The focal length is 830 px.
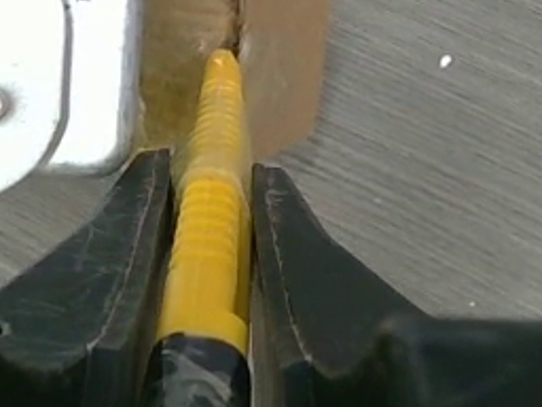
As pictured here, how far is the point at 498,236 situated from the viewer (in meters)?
0.330

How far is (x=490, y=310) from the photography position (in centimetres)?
32.8

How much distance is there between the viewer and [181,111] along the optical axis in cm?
20.0

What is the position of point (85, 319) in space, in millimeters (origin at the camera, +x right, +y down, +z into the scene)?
(-18, 11, 81)

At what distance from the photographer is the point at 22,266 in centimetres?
34.5

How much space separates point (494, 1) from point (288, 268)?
0.275 meters

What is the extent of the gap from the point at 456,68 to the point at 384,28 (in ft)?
0.110

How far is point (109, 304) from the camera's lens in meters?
0.086

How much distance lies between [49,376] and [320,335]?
37 mm

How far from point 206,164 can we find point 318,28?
14.8 centimetres

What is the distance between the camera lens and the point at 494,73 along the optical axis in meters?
0.337

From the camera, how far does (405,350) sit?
3.6 centimetres

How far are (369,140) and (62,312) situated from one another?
0.265 m

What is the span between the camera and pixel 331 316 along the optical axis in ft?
0.273

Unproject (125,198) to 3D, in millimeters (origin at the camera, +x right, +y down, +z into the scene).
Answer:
(-22, -1, 124)

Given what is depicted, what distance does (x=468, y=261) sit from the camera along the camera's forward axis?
1.084 ft

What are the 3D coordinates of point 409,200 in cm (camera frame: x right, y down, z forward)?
(5.5, -0.2, 33.5)

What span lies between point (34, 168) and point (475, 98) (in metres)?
0.250
